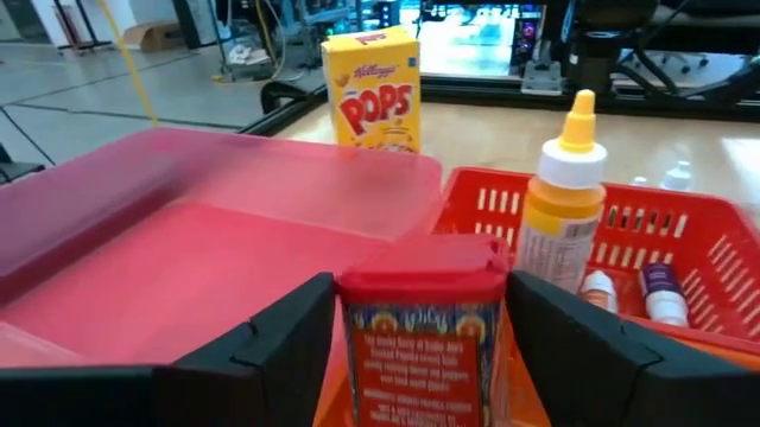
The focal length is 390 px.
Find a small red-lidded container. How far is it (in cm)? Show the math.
Position in the image: (422, 338)
Edge pixels: (346, 330), (498, 330)
Span in the image = 498 − 346 = 152 px
Actual span ≈ 3.9 cm
Depth = focal length × actual span / span in the image = 390 × 3.9 / 152 = 10.0 cm
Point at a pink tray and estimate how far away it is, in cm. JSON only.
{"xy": [179, 242], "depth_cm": 28.9}
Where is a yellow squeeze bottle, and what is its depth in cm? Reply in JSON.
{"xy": [558, 196], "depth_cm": 17.1}
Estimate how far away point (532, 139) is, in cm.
42.3
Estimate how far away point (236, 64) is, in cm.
426.1
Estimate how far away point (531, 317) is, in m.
0.091
